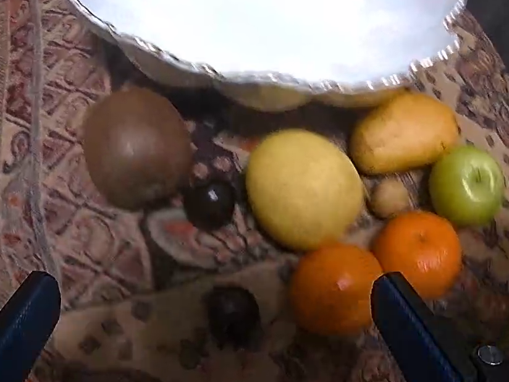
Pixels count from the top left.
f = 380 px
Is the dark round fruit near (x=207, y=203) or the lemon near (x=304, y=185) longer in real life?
the lemon

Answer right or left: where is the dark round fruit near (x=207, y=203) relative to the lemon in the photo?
left

